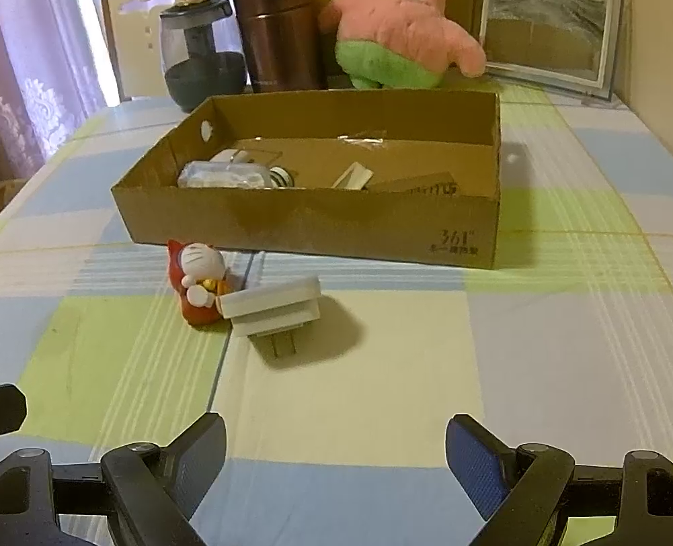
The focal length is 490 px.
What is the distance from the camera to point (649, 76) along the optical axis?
522mm

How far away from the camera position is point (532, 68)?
63.2 centimetres

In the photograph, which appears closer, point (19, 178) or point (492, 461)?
point (492, 461)

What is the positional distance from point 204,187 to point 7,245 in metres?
0.295

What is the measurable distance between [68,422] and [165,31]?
22.14 inches

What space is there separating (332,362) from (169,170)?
0.973 feet

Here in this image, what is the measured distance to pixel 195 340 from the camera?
35.6cm

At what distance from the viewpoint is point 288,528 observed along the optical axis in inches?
9.41

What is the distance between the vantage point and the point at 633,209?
1.362ft

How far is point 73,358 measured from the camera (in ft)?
1.153

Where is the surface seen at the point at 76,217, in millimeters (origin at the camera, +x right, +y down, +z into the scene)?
(-296, -67, 518)

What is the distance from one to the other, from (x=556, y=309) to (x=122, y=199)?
14.73 inches

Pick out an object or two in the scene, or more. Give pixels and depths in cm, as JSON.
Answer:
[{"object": "white plug adapter", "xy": [273, 308], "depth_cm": 30.4}, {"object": "shallow cardboard box", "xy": [310, 224], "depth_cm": 39.0}]

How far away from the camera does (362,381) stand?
31.0 cm

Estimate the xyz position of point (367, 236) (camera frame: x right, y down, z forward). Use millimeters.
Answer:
(24, -28, 384)

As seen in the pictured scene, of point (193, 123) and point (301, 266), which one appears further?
point (193, 123)

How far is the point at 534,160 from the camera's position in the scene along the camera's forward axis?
0.496 metres
